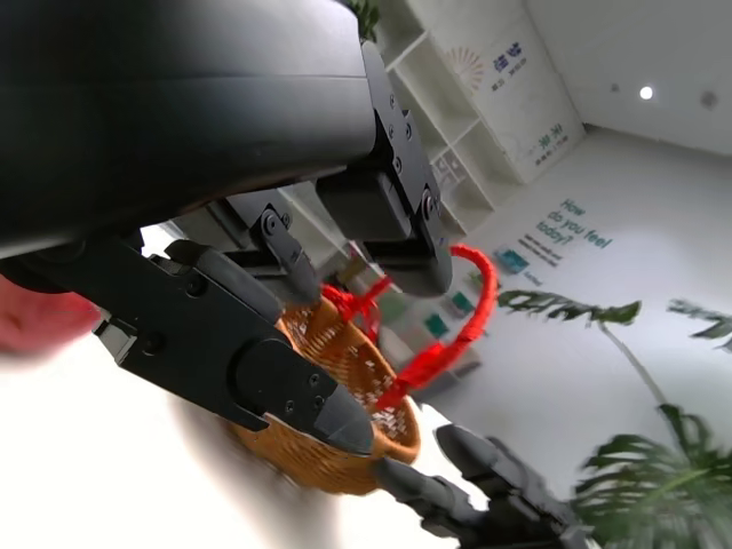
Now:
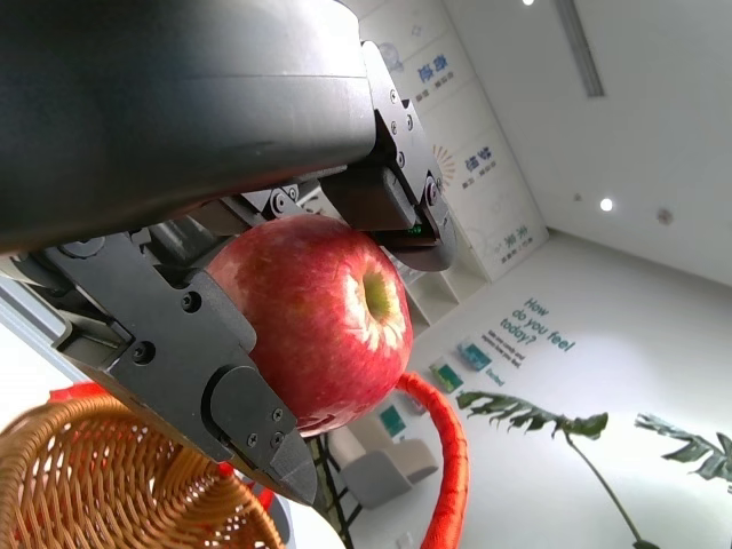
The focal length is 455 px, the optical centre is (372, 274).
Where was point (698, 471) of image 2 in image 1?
[724, 346]
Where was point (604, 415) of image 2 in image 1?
[637, 303]
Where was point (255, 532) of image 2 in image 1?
[368, 356]
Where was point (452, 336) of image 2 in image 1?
[489, 243]
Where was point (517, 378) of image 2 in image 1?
[554, 277]
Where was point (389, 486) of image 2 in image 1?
[438, 381]
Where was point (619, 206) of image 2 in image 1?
[659, 93]
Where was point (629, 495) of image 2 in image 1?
[662, 371]
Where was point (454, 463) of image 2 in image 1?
[490, 282]
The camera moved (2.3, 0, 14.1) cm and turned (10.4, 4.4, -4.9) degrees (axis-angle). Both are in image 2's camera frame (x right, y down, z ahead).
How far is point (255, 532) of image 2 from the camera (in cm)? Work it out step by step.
Match in image 1: (368, 356)
Lens distortion: small
With the camera's turn undone = (368, 356) rotated by (-10.4, -4.4, 4.9) degrees = (321, 443)
Parallax in y = 443 - 532 = -89 px
Pixels from centre = 443 - 274 = 169 px
Depth = (focal length * move down - pixels from centre * move ahead) / parallax = (455 * 0 - 169 * 14.1) / (-89) = (0 - 2382.9) / (-89) = -2382.9 / (-89) = 26.8 cm
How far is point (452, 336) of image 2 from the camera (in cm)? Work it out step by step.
Match in image 1: (489, 243)
Lens distortion: small
With the camera's turn undone = (489, 243) rotated by (-10.4, -4.4, 4.9) degrees = (452, 334)
Parallax in y = 334 - 336 = -2 px, too small to triangulate
Depth: about 388.2 cm
